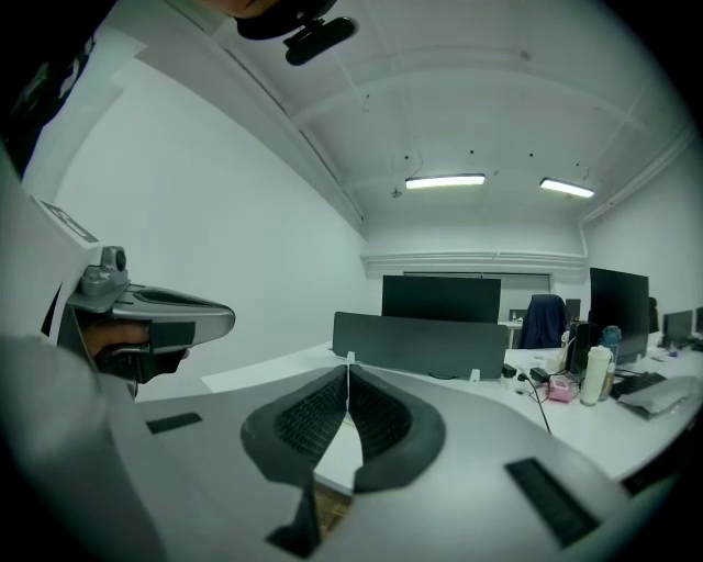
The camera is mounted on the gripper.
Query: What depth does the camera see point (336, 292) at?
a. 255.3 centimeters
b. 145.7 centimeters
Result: a.
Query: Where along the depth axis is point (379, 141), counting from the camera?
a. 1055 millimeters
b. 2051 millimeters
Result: b.
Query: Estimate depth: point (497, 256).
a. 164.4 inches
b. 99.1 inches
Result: b.
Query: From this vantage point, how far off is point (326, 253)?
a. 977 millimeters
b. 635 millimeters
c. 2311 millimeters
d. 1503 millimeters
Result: c.
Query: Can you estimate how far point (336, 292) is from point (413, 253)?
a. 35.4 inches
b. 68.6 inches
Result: b.
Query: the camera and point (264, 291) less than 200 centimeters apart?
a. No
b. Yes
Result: b.
